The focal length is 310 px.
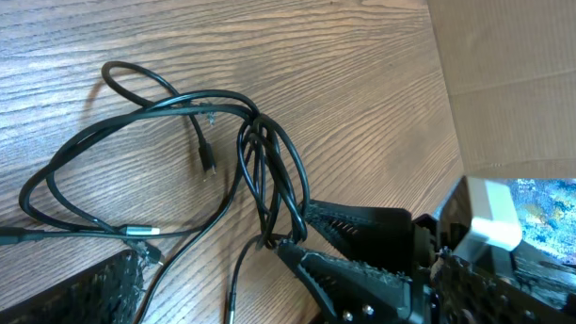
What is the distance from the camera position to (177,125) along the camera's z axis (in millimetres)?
284

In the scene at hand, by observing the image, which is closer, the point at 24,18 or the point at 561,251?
the point at 24,18

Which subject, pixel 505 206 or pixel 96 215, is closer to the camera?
pixel 505 206

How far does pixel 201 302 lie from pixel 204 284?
0.054 feet

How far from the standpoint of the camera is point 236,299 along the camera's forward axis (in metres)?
0.317

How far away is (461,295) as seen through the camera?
82 millimetres

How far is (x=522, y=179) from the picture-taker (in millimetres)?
659

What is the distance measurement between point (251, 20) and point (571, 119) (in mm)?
618

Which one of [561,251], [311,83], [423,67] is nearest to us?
[311,83]

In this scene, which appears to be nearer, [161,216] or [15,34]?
[15,34]

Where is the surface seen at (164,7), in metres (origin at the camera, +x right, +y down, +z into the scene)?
(-0.114, -0.142, 0.280)

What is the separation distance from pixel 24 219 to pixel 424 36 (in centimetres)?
69.4

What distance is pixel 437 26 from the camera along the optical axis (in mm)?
646

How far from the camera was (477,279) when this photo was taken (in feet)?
0.247

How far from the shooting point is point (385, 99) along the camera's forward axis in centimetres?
51.7

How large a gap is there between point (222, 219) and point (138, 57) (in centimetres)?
16.7

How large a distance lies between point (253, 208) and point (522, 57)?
594mm

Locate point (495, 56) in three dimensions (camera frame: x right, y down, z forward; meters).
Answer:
(0.416, -0.212, 0.598)

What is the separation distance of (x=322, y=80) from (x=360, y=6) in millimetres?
167

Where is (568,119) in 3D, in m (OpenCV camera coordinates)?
(0.531, -0.081, 0.561)

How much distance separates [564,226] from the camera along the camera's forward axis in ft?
2.139

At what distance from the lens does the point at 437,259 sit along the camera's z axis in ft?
0.640

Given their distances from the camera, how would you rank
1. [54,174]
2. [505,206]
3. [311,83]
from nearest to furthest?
[505,206], [54,174], [311,83]
